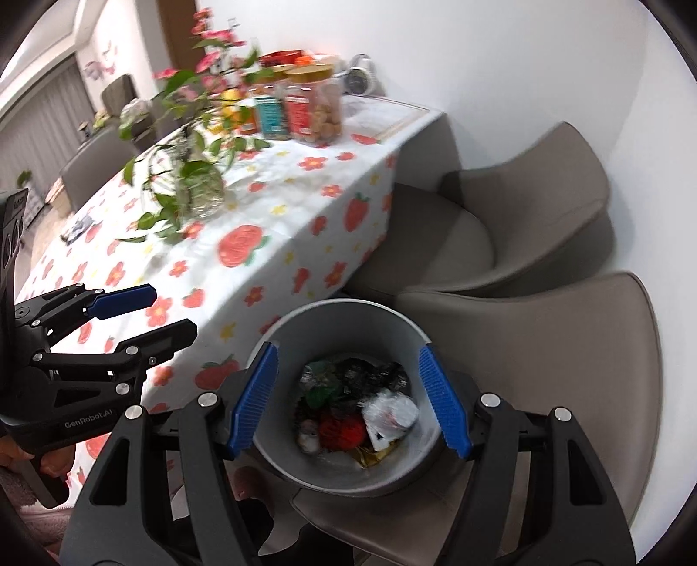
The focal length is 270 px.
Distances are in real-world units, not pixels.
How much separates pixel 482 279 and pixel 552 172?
300mm

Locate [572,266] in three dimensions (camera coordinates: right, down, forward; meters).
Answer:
(0.414, -0.026, 0.365)

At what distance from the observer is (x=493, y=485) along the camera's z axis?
0.045 meters

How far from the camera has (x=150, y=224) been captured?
1.109 feet

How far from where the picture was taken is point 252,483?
71.4 centimetres

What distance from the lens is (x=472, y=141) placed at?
0.666m

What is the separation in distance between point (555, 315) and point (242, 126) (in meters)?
0.759

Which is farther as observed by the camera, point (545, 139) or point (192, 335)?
point (545, 139)

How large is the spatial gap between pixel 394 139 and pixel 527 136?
405 millimetres

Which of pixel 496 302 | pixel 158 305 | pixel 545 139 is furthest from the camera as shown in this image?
pixel 545 139

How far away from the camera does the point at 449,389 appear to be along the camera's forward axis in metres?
0.086

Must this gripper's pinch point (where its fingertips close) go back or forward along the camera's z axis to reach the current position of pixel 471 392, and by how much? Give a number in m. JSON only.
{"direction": "back", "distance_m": 0.045}

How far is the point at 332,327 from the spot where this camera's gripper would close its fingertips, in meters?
0.252

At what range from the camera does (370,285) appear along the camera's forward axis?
2.137 feet

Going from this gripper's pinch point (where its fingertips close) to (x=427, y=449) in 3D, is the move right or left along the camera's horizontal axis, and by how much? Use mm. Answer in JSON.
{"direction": "right", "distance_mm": 79}

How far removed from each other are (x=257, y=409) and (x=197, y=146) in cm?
41.5

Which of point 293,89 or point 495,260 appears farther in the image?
point 495,260

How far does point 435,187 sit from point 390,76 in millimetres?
418

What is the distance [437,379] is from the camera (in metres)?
0.098

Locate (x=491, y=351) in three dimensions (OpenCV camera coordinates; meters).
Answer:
(0.231, 0.115, 0.379)

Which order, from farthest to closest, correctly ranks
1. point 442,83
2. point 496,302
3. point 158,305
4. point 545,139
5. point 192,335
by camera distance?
1. point 442,83
2. point 545,139
3. point 496,302
4. point 158,305
5. point 192,335

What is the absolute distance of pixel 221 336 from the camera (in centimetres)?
33.3

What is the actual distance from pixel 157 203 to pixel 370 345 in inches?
20.95

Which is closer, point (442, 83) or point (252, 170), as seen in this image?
point (252, 170)

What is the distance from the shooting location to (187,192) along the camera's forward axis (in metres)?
0.378

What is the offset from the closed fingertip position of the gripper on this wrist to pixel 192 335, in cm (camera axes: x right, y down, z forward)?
(-9.5, -0.3, 1.1)

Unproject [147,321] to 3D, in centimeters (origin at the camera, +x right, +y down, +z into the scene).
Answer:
(-28.8, 6.0, 30.3)
